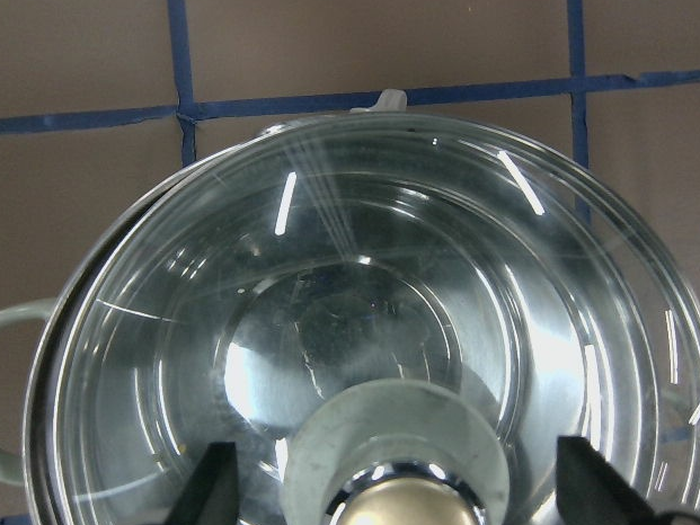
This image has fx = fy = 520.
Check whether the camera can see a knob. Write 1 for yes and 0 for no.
1
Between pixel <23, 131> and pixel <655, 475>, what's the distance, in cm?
Approximately 35.9 cm
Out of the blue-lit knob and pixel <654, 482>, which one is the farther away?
Not in view
